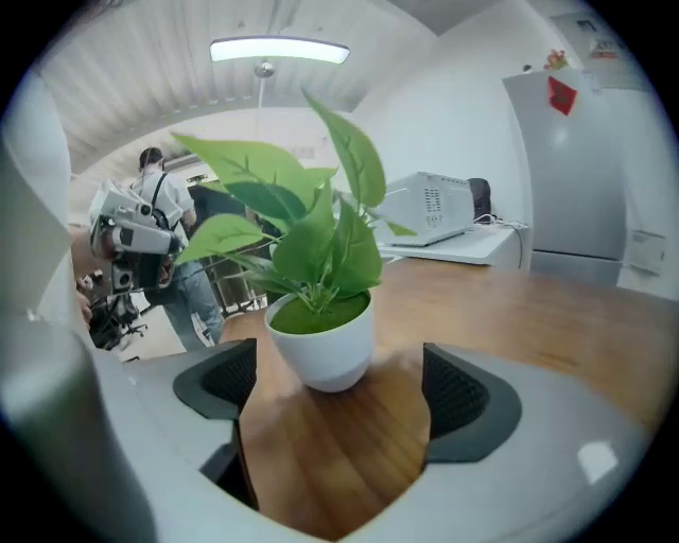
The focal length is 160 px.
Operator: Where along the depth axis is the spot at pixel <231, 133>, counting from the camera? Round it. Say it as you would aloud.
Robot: One hundred ninety-eight centimetres.
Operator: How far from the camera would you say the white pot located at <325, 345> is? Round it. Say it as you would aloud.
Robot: Ten centimetres.
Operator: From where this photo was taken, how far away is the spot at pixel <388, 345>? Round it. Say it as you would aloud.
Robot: Seventeen centimetres.
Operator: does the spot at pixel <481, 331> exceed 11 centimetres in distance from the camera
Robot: Yep.
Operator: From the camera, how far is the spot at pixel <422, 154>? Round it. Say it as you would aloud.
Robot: One hundred thirty-one centimetres.
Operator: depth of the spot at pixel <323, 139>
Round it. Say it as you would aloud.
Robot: Two hundred ninety-nine centimetres.
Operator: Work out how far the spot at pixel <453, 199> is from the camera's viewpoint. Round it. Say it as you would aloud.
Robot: Fifty centimetres.
